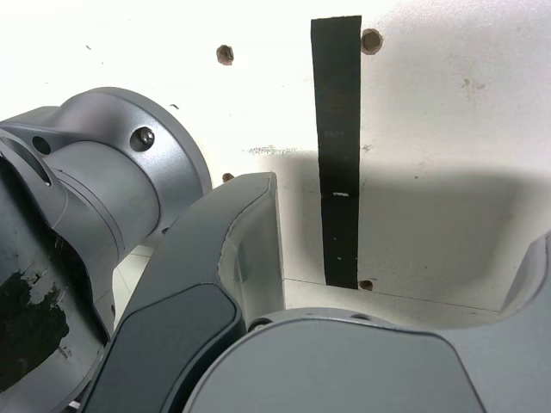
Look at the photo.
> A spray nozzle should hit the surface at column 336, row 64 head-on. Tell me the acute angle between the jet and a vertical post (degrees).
0 degrees
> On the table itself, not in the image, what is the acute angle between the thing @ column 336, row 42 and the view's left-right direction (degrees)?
83 degrees
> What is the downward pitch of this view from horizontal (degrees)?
52 degrees
